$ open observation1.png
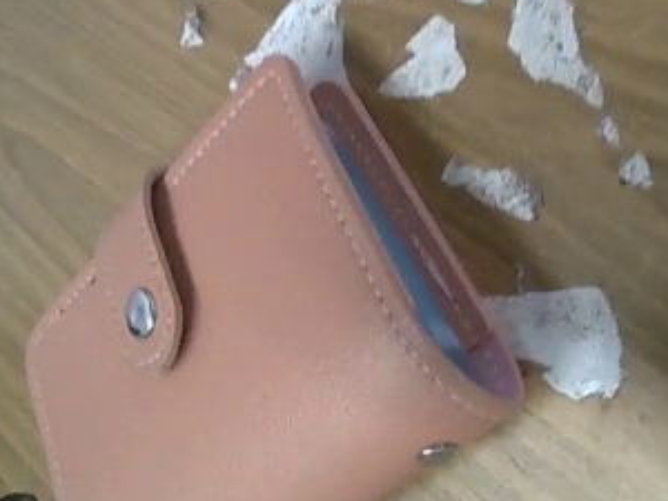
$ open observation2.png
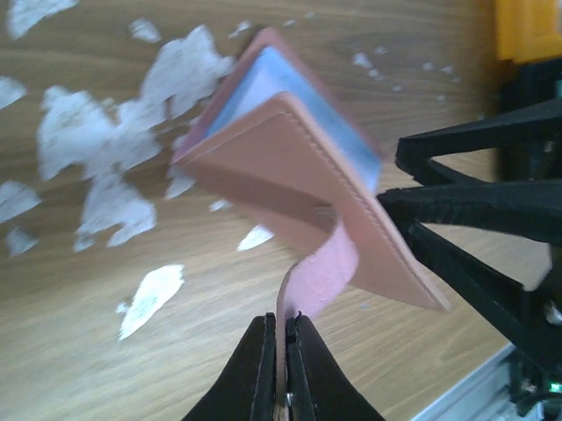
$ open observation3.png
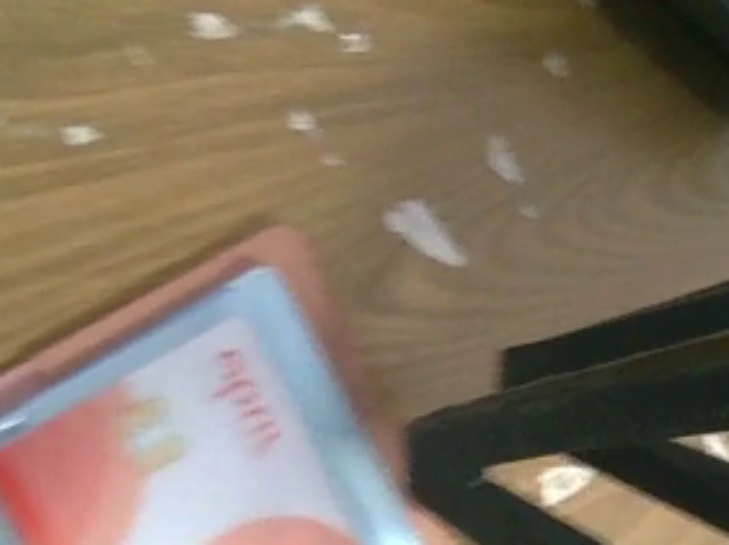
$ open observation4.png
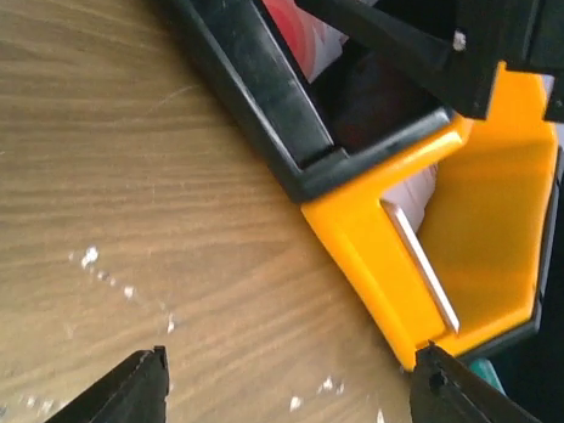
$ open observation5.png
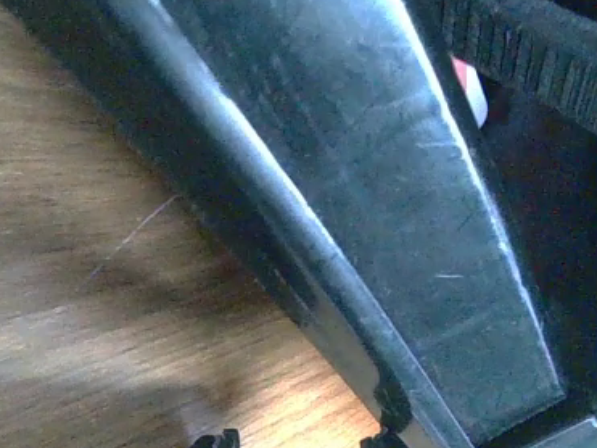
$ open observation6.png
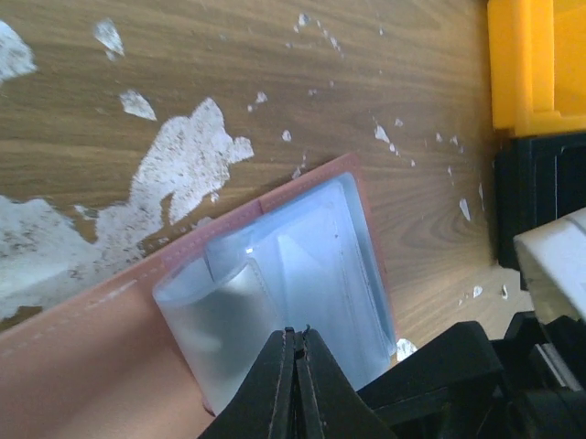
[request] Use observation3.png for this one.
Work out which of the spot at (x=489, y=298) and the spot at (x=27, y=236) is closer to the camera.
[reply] spot at (x=27, y=236)
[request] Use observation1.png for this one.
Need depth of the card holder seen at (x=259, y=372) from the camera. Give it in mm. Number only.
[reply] 153
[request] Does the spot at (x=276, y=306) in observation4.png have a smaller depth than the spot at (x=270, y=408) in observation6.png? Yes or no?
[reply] no
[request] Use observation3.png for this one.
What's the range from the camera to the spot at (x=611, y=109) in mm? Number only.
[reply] 284
